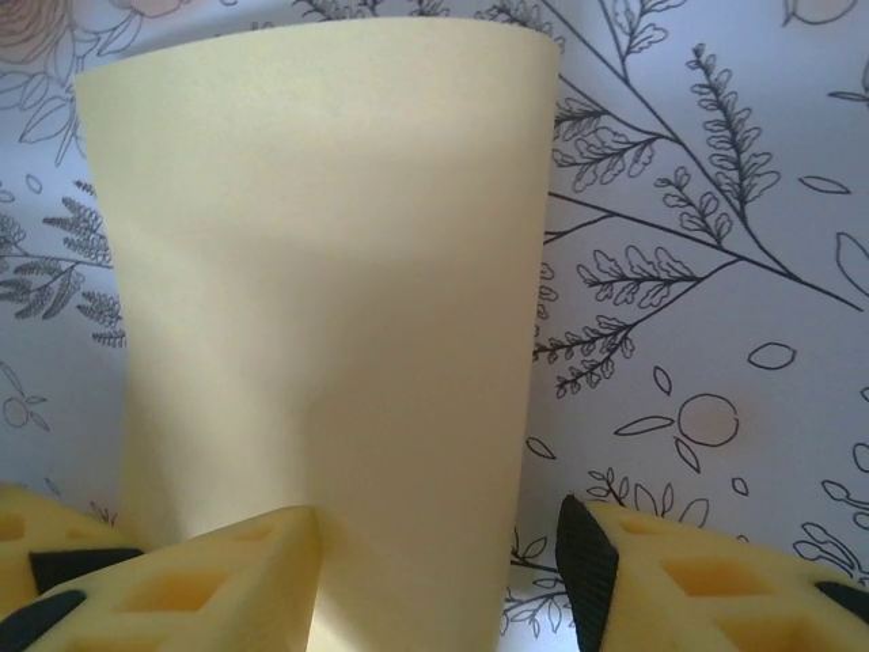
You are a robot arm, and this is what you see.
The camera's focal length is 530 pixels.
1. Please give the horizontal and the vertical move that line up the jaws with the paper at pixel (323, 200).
1in to the left, 2in up
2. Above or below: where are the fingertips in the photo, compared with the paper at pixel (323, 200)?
below
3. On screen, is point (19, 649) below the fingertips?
yes
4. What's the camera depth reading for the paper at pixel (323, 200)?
3in
